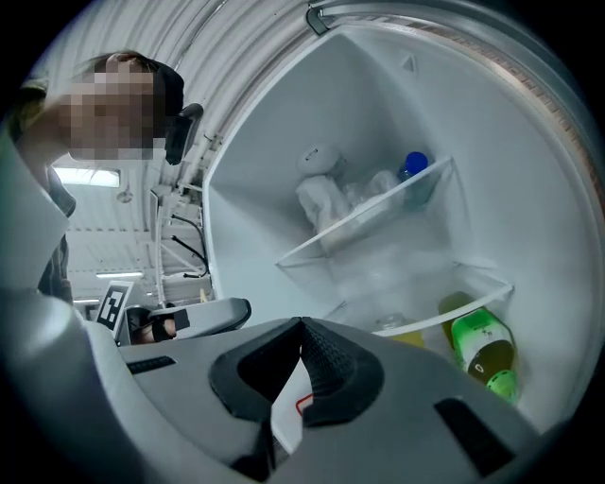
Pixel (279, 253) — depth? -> 15.3in
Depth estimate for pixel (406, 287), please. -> 15.1in
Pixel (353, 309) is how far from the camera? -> 19.2in
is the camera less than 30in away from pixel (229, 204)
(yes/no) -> Yes
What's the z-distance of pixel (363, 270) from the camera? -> 18.6in
